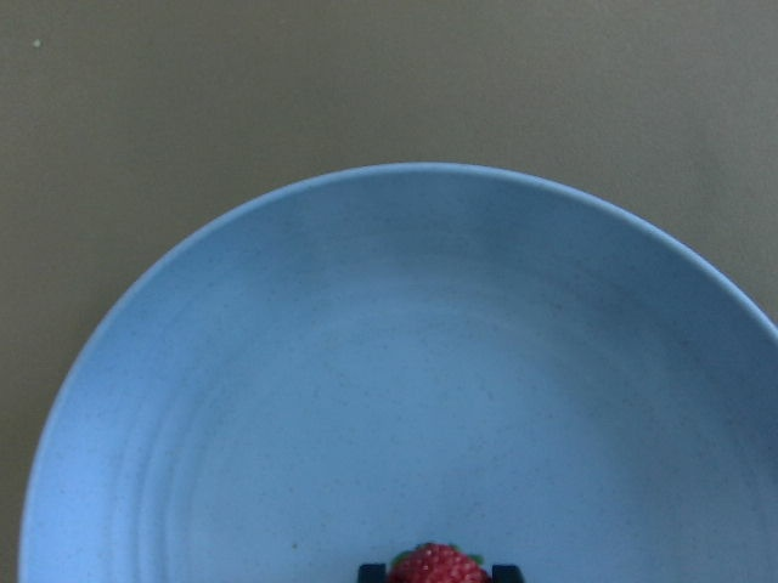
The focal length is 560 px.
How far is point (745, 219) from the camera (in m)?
0.16
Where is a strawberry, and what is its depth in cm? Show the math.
Position in the image: (433, 564)
Edges: (394, 562), (478, 562)
Size in the image = 478 − 394 = 84 px
Physical size ≈ 2.2 cm
Distance = focal length × physical size ÷ size in the image = 560 × 2.2 ÷ 84 = 14.7 cm
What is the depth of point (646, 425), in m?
0.16
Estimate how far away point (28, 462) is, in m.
0.20
